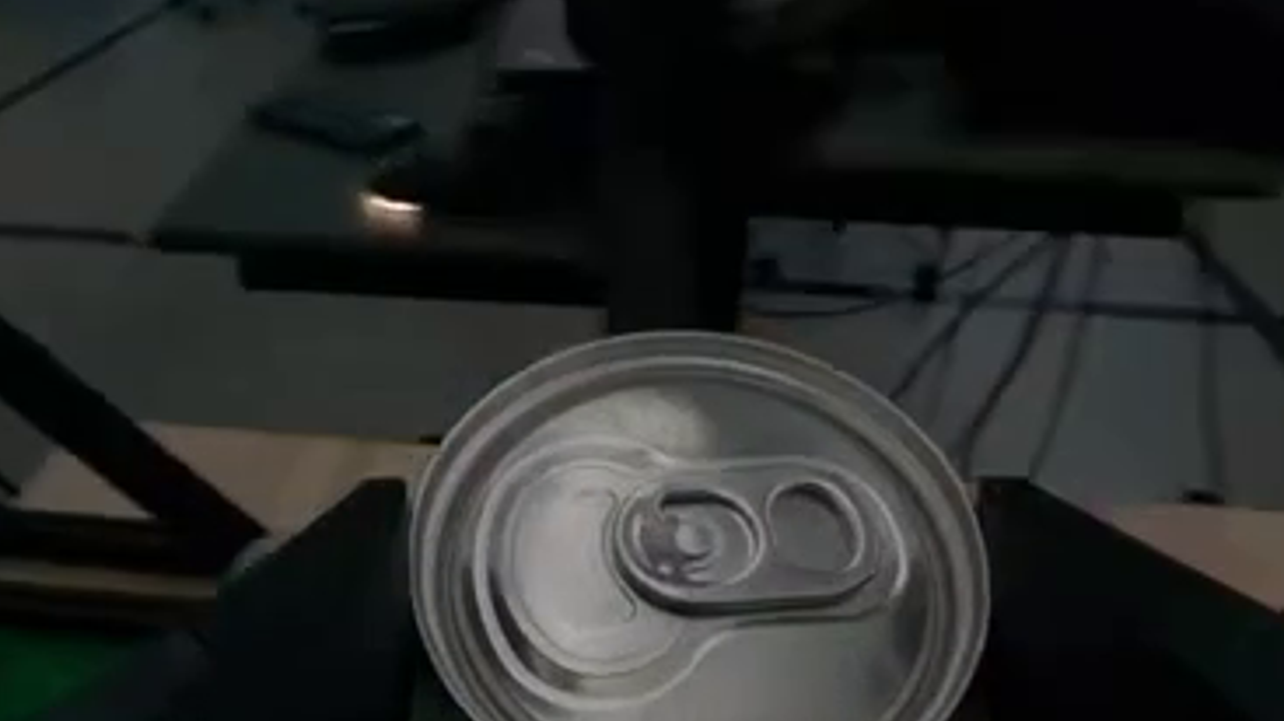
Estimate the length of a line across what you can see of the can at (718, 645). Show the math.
Actual size: about 4.5 cm
Endpoints: (425, 645), (981, 645)
Size in pixels = 981 - 425 = 556 px
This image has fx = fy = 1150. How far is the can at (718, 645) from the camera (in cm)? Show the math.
Distance = focal length * actual size / size in pixels = 1150 * 4.5 / 556 = 9.3 cm
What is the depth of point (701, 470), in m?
0.105
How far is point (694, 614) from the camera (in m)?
0.097
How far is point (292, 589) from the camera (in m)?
0.081
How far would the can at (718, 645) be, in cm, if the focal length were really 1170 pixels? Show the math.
Distance = focal length * actual size / size in pixels = 1170 * 4.5 / 556 = 9.5 cm
